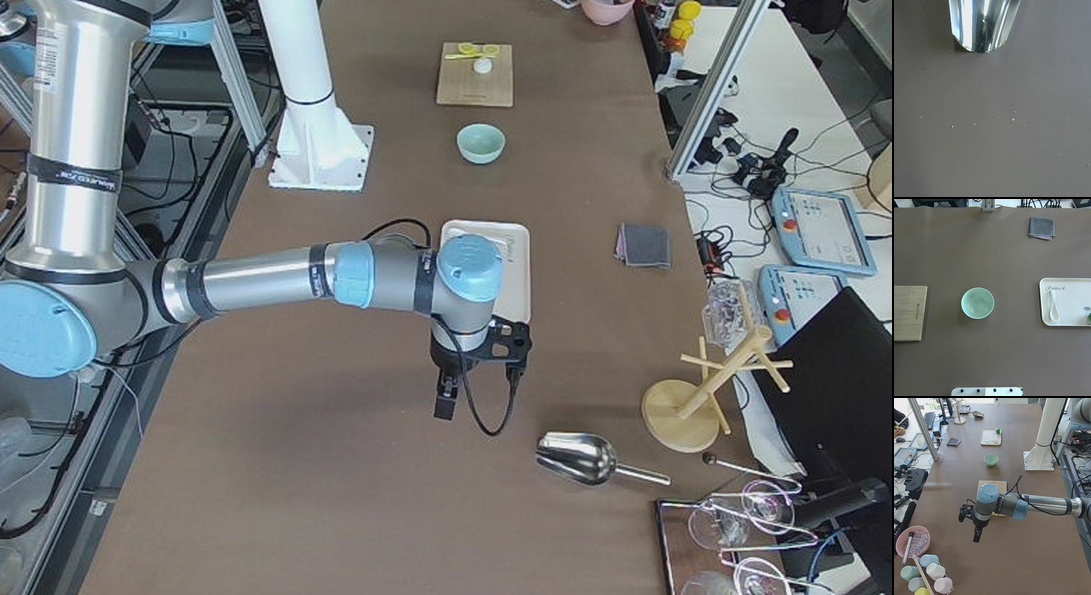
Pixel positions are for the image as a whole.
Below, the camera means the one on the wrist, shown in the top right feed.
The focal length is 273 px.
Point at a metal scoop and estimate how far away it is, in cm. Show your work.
Location: (984, 19)
Edge pixels: (951, 22), (1013, 22)
Size in the image = 1013 − 951 = 62 px
Actual size ≈ 7.6 cm
Depth = focal length × actual size ÷ size in the image = 273 × 7.6 ÷ 62 = 33.5 cm
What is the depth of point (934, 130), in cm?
35.7
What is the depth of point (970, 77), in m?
0.355
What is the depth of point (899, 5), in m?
0.344
